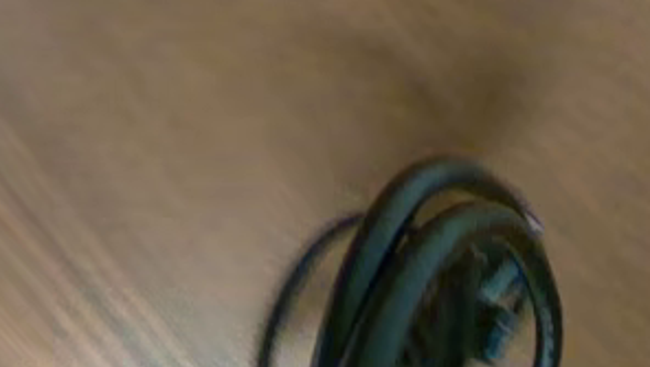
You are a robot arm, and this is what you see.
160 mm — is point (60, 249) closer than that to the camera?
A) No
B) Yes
A)
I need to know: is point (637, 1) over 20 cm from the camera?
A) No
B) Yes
B)
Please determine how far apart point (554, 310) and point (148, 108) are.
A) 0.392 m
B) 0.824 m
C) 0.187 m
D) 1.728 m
C)
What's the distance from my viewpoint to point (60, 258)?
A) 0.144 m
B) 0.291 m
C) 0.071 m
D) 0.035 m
B)
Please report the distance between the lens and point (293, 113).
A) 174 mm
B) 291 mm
B)
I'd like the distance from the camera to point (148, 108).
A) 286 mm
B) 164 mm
A)
